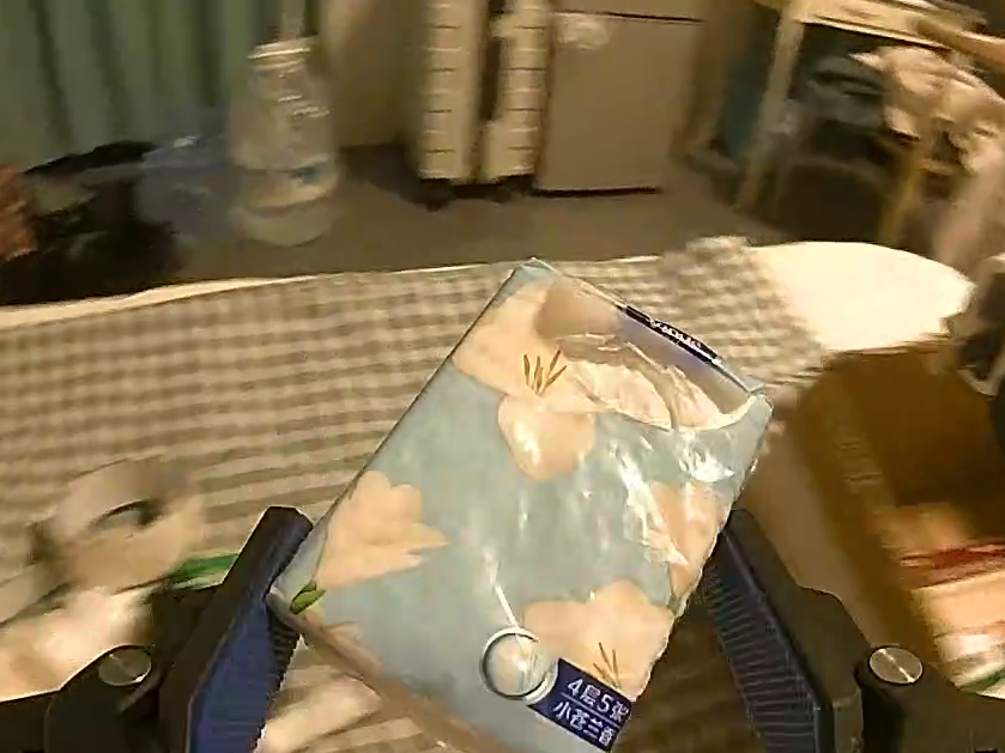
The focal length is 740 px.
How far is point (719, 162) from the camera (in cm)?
220.2
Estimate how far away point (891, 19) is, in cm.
171.6
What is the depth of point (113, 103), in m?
1.874
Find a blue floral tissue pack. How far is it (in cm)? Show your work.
Pixel: (506, 569)
Opposite edges: (385, 439), (686, 603)
Apparent size = √((686 - 385)² + (603 - 439)²) = 343 px
True size ≈ 5.0 cm
Depth = focal length × true size / apparent size = 740 × 5.0 / 343 = 10.8 cm
